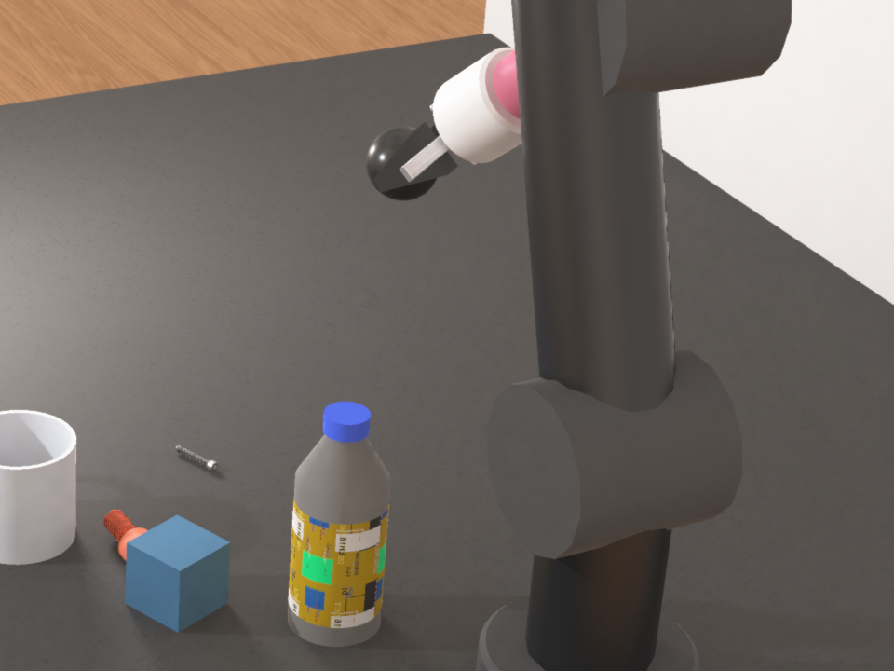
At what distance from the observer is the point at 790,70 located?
7.462 feet

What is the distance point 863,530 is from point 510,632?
0.341m

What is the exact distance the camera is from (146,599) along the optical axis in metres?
1.709

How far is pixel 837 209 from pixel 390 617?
0.710m

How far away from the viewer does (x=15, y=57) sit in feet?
13.972

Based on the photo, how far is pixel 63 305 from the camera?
6.876 feet

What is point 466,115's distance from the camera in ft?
5.428

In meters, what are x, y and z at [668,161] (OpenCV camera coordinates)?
(0.211, -0.165, 2.443)

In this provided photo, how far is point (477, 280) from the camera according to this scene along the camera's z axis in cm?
219.0

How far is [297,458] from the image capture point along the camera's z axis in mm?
1908

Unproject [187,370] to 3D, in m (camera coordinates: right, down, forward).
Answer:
(-0.204, 0.027, 2.015)

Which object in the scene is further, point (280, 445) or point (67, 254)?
point (67, 254)

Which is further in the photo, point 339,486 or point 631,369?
point 339,486

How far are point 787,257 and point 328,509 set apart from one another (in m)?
0.754

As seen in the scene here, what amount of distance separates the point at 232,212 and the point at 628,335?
80.4 centimetres

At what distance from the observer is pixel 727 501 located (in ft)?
5.214

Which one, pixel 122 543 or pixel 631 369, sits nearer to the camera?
pixel 631 369

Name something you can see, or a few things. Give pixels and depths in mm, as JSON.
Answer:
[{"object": "bottle", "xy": [339, 533], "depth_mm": 1657}]
